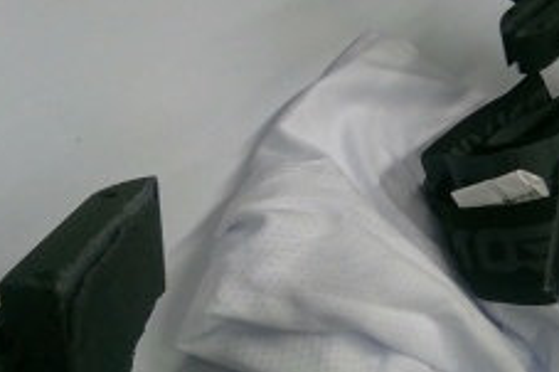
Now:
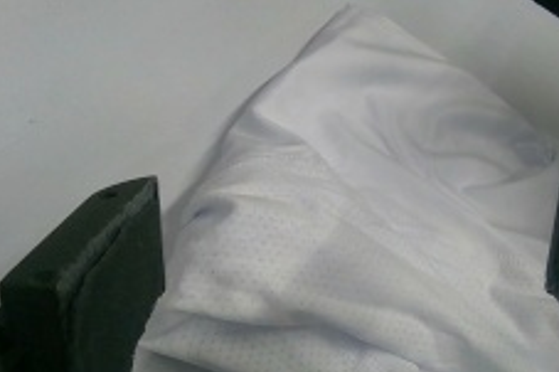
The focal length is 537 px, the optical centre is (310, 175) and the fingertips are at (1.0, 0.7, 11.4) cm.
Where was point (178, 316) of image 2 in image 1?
[215, 321]
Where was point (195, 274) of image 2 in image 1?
[231, 282]
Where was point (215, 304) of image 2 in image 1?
[249, 310]
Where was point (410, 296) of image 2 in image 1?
[428, 303]
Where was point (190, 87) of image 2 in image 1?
[220, 105]
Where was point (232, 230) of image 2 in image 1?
[264, 241]
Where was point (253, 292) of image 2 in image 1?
[284, 298]
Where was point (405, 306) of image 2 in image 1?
[423, 312]
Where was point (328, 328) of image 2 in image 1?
[353, 334]
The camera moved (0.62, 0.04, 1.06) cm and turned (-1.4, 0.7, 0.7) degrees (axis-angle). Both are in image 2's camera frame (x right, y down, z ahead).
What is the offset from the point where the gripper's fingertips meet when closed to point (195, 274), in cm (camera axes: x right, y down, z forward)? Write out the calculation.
Match in image 1: (231, 282)
Lens distortion: small
Without the rotation = (231, 282) rotated by (1.4, -0.7, -0.7) degrees = (226, 270)
Parallax in x = 226 - 195 = 31 px
Pixels from centre = 226 - 310 = -84 px
Depth = (focal length × move right - pixels from centre × move ahead) / parallax = (537 × 0.62 - (-84) × 1.06) / 31 = (332.94 - (-89.04)) / 31 = 421.98 / 31 = 13.6 cm
Right of the camera = (x - centre x) × depth / focal length = (195 - 310) × 13.6 / 537 = -2.9 cm
Down from the camera = (y - centre y) × depth / focal length = (274 - 175) × 13.6 / 537 = 2.5 cm
From the fingertips = (right, down, depth) - fingertips = (-2.9, 2.5, 13.6) - (1.0, 0.7, 11.4) = (-3.9, 1.8, 2.2) cm
Between the fingers? no
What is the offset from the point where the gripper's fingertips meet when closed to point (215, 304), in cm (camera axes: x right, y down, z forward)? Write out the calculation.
Match in image 1: (249, 310)
Lens distortion: small
Without the rotation = (249, 310) rotated by (1.4, -0.7, -0.7) degrees = (244, 297)
Parallax in x = 244 - 215 = 29 px
Pixels from centre = 244 - 310 = -66 px
Depth = (focal length × move right - pixels from centre × move ahead) / parallax = (537 × 0.62 - (-66) × 1.06) / 29 = (332.94 - (-69.96)) / 29 = 402.9 / 29 = 13.9 cm
Right of the camera = (x - centre x) × depth / focal length = (215 - 310) × 13.9 / 537 = -2.5 cm
Down from the camera = (y - centre y) × depth / focal length = (304 - 175) × 13.9 / 537 = 3.3 cm
From the fingertips = (right, down, depth) - fingertips = (-2.5, 3.3, 13.9) - (1.0, 0.7, 11.4) = (-3.5, 2.6, 2.5) cm
Between the fingers? no
